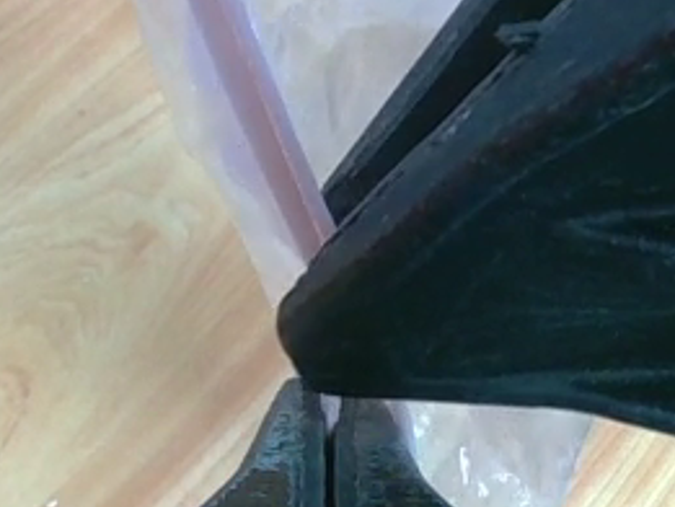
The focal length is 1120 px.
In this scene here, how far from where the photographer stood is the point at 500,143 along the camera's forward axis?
86mm

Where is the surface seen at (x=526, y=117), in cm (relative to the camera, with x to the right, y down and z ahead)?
(1.4, -1.0, 8.3)

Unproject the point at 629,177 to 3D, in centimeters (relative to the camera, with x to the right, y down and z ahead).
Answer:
(2.1, -0.6, 8.1)

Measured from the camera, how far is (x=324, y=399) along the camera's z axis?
133 mm

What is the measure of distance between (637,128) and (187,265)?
0.752 ft

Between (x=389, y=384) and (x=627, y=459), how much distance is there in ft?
0.776

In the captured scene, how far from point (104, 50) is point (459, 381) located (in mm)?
218

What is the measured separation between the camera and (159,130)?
0.991 ft

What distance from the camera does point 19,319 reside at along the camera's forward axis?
0.925 ft

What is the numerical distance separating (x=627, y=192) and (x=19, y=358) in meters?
0.224

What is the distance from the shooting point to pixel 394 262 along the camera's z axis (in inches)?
3.85

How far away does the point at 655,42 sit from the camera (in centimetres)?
7.1

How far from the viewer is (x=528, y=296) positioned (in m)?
0.096

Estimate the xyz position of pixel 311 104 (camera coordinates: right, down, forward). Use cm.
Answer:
(-0.7, -4.2, 31.7)

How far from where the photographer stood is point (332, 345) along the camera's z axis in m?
0.108

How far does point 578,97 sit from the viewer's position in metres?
0.078
